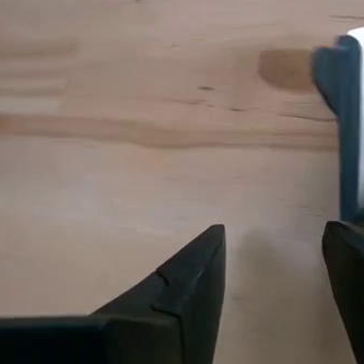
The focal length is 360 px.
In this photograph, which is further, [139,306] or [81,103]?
[81,103]

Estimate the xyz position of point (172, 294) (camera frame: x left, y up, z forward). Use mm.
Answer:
(1, -21, 66)

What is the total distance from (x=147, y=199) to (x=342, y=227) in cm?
7.4

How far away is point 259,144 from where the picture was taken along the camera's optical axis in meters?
0.123

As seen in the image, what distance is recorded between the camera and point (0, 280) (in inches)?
6.58

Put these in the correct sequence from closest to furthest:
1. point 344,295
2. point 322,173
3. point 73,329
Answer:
point 73,329 → point 344,295 → point 322,173

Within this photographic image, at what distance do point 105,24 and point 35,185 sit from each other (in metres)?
0.080

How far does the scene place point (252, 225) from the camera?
0.392 ft

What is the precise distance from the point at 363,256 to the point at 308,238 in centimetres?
3.4

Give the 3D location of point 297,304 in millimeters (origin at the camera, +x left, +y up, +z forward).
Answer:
(-37, -39, 108)

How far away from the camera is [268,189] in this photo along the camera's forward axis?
0.392 feet

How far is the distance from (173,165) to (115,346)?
0.102 metres

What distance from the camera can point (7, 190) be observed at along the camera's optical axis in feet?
0.583

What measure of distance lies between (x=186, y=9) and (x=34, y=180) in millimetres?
100

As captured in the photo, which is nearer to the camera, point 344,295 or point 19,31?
point 344,295

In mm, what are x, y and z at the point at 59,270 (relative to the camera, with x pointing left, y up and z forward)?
(47, -35, 152)

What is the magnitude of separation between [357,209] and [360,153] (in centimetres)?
1.4

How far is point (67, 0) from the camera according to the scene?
0.616 feet

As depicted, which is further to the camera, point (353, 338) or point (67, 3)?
point (67, 3)

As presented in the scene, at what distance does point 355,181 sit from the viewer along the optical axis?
0.085 metres

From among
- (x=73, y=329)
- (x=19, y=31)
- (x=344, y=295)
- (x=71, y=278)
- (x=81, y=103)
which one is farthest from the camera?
(x=19, y=31)

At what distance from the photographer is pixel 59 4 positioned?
0.189 metres

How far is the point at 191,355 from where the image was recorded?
68 mm
